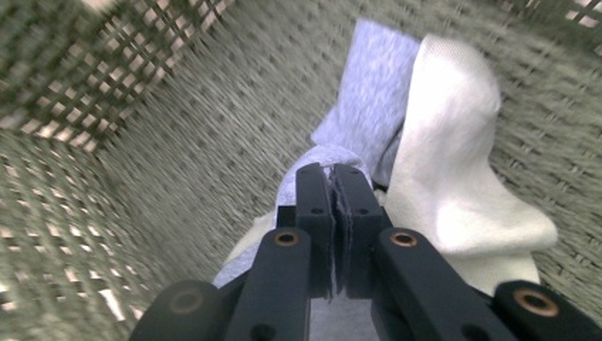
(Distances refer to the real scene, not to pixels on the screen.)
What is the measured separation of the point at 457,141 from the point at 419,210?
1.52 inches

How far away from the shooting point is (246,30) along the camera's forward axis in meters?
0.219

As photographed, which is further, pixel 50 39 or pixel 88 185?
pixel 88 185

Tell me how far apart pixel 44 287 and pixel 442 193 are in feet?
0.548

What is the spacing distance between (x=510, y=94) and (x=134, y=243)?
0.230m

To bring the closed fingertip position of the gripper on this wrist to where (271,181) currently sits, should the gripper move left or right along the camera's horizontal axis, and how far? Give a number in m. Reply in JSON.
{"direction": "left", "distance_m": 0.027}

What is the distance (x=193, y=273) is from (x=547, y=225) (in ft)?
0.625

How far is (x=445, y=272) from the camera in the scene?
0.196ft

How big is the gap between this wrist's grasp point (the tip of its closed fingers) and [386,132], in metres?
0.060

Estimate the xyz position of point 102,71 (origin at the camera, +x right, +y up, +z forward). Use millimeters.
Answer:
(-122, 60, 188)

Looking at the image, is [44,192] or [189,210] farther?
[189,210]

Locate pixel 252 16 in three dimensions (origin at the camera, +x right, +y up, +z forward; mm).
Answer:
(-35, 109, 220)

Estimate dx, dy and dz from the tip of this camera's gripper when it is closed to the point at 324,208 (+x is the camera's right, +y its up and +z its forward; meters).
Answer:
(-0.003, -0.004, -0.032)

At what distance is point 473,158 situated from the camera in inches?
5.77

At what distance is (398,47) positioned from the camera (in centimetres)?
16.4

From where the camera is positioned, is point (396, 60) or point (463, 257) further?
point (396, 60)

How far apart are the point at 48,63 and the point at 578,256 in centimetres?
28.9

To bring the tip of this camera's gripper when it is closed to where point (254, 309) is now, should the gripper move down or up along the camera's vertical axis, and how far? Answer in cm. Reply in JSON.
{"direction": "down", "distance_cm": 1.7}

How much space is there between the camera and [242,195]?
0.196m

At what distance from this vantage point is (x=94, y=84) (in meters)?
0.189

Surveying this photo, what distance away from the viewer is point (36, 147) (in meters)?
0.177

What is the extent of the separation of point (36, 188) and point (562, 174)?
26.8 centimetres

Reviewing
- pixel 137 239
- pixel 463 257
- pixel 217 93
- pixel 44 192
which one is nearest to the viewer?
pixel 463 257

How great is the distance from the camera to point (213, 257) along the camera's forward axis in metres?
0.192

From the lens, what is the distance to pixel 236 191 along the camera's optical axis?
198 millimetres

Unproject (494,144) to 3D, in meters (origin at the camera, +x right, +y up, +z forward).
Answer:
(0.107, 0.014, 0.169)

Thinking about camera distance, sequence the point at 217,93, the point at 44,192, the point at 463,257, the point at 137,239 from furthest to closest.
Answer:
the point at 217,93 > the point at 137,239 > the point at 44,192 > the point at 463,257
